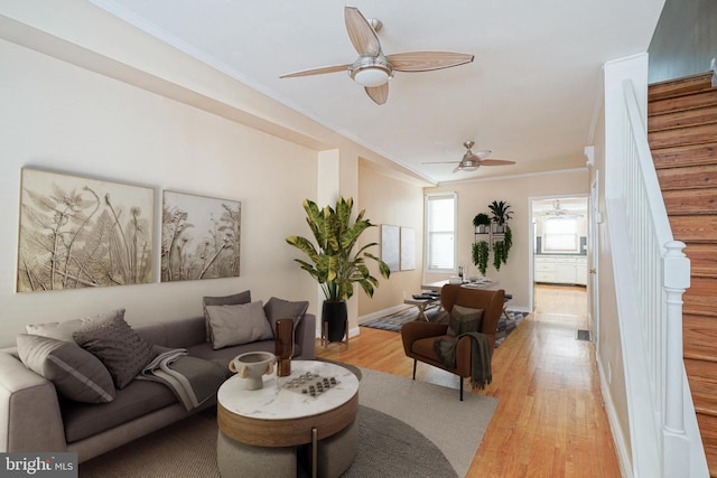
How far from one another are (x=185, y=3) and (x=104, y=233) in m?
1.85

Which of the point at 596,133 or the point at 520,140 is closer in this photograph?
the point at 596,133

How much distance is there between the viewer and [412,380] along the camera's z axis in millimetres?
3426

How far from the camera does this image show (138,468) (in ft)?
6.68

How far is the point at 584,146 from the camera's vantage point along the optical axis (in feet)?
17.0

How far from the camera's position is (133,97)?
9.62 ft

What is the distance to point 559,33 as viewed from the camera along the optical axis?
2584mm

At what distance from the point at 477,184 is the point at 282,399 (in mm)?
6750

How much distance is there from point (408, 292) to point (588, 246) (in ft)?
11.4

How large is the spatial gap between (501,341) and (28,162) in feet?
17.5

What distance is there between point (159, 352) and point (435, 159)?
5175mm

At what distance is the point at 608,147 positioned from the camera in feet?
8.76

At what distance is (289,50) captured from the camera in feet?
9.41

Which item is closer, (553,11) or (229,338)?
(553,11)

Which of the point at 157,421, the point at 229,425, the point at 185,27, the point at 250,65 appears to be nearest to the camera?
the point at 229,425

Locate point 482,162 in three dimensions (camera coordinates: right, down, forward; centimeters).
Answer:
(177, -109, 487)

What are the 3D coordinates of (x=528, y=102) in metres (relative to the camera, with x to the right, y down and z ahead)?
(1.88, -1.51, 3.76)

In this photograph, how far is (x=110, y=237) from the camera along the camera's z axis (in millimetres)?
2793

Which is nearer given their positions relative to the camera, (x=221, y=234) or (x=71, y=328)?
(x=71, y=328)

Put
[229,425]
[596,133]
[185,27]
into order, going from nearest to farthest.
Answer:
[229,425]
[185,27]
[596,133]

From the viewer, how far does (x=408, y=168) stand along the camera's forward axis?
6605mm

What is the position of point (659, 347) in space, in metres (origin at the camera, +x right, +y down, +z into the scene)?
(1.22, 0.44, 1.38)

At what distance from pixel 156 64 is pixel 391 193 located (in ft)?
15.6
